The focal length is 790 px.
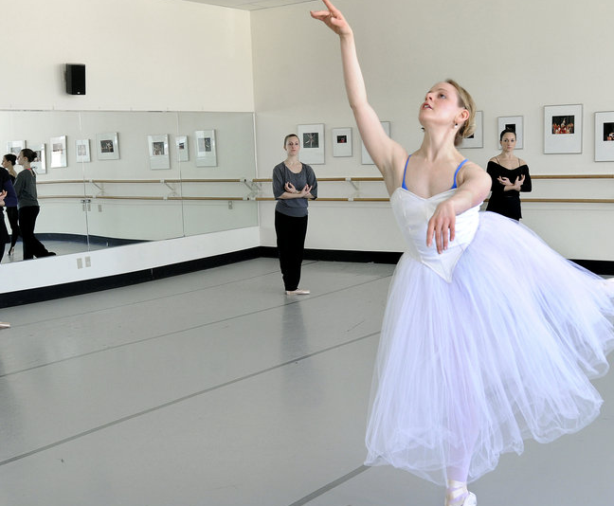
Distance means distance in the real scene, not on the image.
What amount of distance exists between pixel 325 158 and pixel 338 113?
639 millimetres

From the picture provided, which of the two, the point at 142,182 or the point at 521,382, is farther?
the point at 142,182

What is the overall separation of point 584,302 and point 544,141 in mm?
6005

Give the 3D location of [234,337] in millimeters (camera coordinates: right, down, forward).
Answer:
(-590, 691, 6426)

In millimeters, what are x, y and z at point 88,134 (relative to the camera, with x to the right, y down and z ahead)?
(-2433, -1324, 8811)

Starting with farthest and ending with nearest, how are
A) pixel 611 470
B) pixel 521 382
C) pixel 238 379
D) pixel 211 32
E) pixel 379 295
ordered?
1. pixel 211 32
2. pixel 379 295
3. pixel 238 379
4. pixel 611 470
5. pixel 521 382

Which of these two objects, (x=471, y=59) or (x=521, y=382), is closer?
(x=521, y=382)

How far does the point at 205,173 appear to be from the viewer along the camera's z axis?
33.9ft

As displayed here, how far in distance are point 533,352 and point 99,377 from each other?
335 centimetres

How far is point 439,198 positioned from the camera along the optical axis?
289cm

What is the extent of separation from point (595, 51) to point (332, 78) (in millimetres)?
3426

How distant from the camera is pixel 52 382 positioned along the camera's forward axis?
5.29 metres

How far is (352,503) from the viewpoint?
130 inches

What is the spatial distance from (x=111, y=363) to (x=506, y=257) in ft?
11.7

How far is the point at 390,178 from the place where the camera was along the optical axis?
308 centimetres

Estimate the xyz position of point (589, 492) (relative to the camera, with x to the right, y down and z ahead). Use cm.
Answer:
(118, 100, 330)

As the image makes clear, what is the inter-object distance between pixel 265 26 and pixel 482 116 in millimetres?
3500

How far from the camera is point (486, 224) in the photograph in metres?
3.09

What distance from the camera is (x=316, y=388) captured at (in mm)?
4935

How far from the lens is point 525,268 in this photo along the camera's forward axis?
3068 millimetres

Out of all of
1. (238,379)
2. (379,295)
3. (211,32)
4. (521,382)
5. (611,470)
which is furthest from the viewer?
(211,32)

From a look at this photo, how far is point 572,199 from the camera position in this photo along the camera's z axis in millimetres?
8679

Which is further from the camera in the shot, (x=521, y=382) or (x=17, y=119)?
(x=17, y=119)
